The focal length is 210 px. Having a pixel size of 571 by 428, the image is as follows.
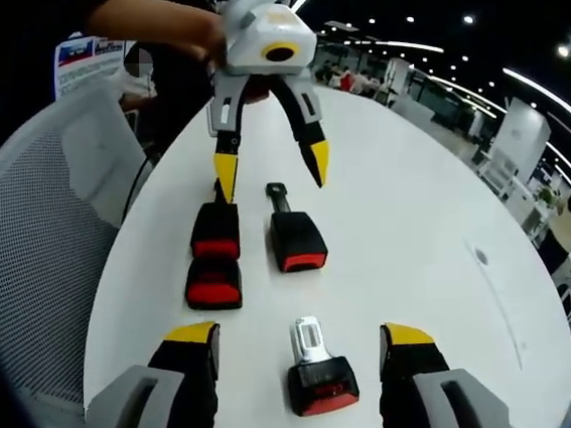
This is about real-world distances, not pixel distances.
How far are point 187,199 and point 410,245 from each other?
339 mm

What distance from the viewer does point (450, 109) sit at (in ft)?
12.30

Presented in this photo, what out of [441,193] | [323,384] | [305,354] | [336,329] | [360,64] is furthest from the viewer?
[360,64]

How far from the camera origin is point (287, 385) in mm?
138

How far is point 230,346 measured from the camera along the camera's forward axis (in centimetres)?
15.7

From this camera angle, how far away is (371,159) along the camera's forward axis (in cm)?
48.8

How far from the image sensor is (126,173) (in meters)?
0.30

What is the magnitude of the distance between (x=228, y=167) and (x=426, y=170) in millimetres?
593

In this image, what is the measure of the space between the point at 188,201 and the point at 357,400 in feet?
0.99

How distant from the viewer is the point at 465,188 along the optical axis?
53.2 centimetres

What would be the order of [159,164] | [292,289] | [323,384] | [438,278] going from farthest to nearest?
1. [159,164]
2. [438,278]
3. [292,289]
4. [323,384]

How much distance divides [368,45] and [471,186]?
20.151ft

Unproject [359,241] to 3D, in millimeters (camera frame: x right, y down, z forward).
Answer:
(99, 36, 276)

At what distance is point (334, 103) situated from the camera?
955mm

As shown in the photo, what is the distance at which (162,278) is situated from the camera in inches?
7.55

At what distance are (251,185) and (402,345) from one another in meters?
0.30

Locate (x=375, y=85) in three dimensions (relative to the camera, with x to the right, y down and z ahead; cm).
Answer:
(207.5, -307.5, 406.6)

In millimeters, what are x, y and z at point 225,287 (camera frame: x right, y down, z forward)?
(-52, 62, 170)

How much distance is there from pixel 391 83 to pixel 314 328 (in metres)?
6.24

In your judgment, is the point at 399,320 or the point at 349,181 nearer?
the point at 399,320

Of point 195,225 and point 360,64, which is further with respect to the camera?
point 360,64

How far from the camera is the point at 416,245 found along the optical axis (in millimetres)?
288

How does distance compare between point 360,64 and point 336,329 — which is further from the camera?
point 360,64
